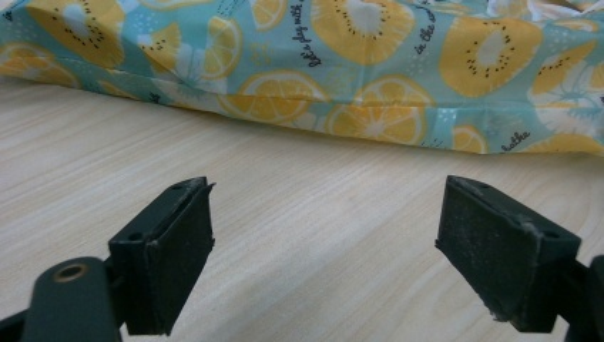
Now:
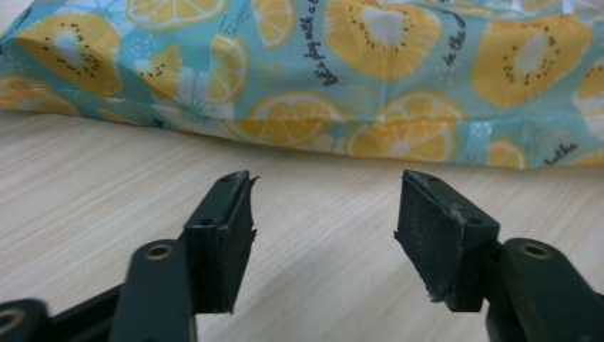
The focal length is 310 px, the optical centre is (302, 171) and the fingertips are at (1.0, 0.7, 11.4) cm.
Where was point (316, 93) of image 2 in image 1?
[301, 73]
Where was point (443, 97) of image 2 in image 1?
[414, 83]
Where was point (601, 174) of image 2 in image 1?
[551, 162]
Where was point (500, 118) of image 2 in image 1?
[464, 106]
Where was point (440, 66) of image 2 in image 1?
[412, 55]
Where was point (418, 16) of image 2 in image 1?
[394, 9]
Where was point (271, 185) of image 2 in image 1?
[256, 159]
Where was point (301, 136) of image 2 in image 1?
[286, 113]
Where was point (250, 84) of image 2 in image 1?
[242, 62]
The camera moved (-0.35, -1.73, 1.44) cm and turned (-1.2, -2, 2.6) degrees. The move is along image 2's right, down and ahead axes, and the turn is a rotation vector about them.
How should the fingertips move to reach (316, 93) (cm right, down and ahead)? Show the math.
In image 1: (301, 73)
Lens distortion: small
Without the rotation = (301, 73) rotated by (1.2, 2, -2.6) degrees = (307, 66)
Disparity in y = 66 − 93 = -27 px
Pixels from centre = 66 − 171 = -105 px
Depth = (focal length × move down − pixels from centre × move ahead) / disparity = (310 × (-1.73) − (-105) × 1.44) / (-27) = (-536.3 − (-151.2)) / (-27) = -385.1 / (-27) = 14.3 cm
Right of the camera = (x − centre x) × depth / focal length = (316 − 302) × 14.3 / 310 = 0.6 cm
Down from the camera = (y − centre y) × depth / focal length = (93 − 171) × 14.3 / 310 = -3.6 cm
Offset = (right, down, depth) − fingertips = (0.6, -3.6, 14.3) − (1.0, 0.7, 11.4) = (-0.4, -4.3, 2.9) cm
Between the fingers? no
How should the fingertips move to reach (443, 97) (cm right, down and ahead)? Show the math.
In image 1: (414, 83)
Lens distortion: small
Without the rotation = (414, 83) rotated by (1.2, 2, -2.6) degrees = (423, 69)
Disparity in y = 69 − 97 = -28 px
Pixels from centre = 69 − 171 = -102 px
Depth = (focal length × move down − pixels from centre × move ahead) / disparity = (310 × (-1.73) − (-102) × 1.44) / (-28) = (-536.3 − (-146.88)) / (-28) = -389.42 / (-28) = 13.9 cm
Right of the camera = (x − centre x) × depth / focal length = (443 − 302) × 13.9 / 310 = 6.3 cm
Down from the camera = (y − centre y) × depth / focal length = (97 − 171) × 13.9 / 310 = -3.3 cm
Offset = (right, down, depth) − fingertips = (6.3, -3.3, 13.9) − (1.0, 0.7, 11.4) = (5.3, -4.0, 2.5) cm
Between the fingers? no
